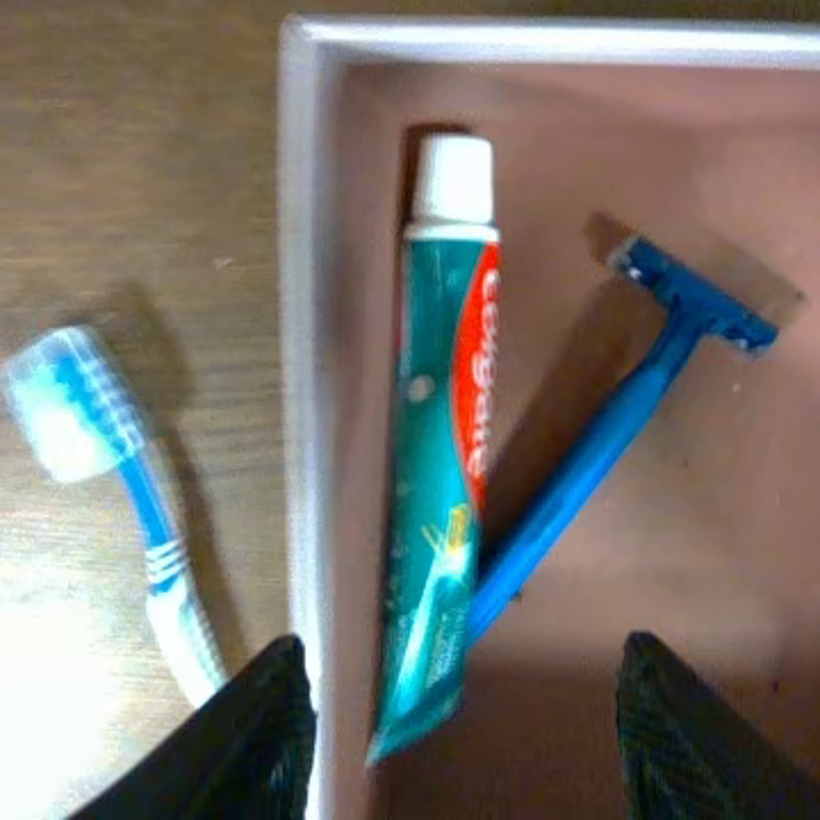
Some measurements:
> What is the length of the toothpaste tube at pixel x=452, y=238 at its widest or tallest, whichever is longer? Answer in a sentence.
Judging from the image, the toothpaste tube at pixel x=452, y=238 is about 15.0 cm long.
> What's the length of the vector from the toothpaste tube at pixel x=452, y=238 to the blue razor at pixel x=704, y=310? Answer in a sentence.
In the real scene, the toothpaste tube at pixel x=452, y=238 and the blue razor at pixel x=704, y=310 are separated by 6.5 cm, point to point.
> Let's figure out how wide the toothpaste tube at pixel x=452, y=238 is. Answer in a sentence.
From the image, the width of the toothpaste tube at pixel x=452, y=238 is estimated at 2.2 cm.
